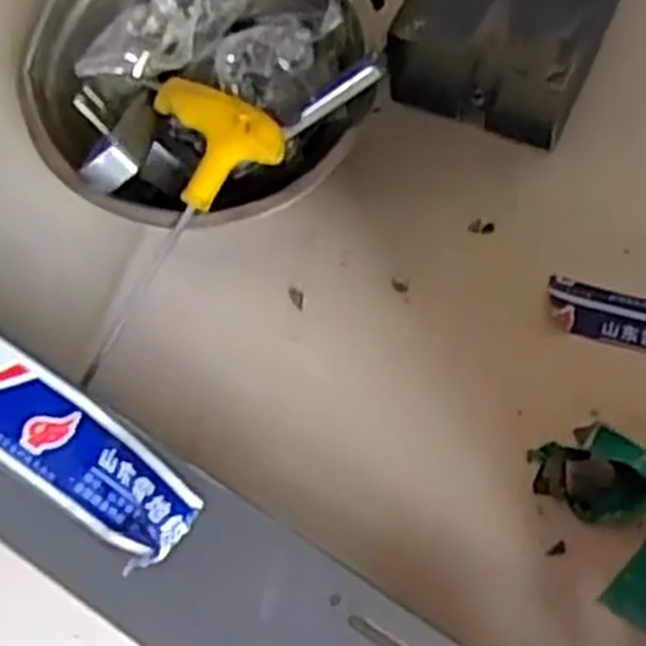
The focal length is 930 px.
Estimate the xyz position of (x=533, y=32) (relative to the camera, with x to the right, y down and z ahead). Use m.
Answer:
(0.112, -0.154, 0.492)

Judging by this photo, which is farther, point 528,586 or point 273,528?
point 528,586

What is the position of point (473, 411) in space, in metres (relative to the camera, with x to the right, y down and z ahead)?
(0.077, 0.045, 0.467)

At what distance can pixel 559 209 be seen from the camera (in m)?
0.52

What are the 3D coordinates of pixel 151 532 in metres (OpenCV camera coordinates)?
(-0.063, 0.079, 0.358)

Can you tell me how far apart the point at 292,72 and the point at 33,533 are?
0.857 feet

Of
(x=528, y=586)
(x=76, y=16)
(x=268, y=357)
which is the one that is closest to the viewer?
(x=528, y=586)

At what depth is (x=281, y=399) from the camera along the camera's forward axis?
0.48 meters

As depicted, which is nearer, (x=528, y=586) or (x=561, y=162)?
(x=528, y=586)

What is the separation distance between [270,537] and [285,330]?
15.8 centimetres

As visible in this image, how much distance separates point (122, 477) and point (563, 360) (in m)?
0.23

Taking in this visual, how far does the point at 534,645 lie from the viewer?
40.4 cm

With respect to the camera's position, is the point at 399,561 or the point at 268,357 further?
the point at 268,357

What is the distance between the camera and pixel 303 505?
450 millimetres

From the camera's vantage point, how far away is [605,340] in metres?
0.48

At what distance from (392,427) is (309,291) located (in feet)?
0.29

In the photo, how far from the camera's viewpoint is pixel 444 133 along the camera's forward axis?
0.54 metres

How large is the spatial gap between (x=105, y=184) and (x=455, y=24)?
0.20 meters

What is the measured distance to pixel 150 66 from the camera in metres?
0.52

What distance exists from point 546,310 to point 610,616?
0.531ft

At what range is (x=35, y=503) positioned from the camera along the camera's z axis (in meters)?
0.38

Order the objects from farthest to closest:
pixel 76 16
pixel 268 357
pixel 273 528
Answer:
1. pixel 76 16
2. pixel 268 357
3. pixel 273 528

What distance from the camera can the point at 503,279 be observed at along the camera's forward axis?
49.9 centimetres
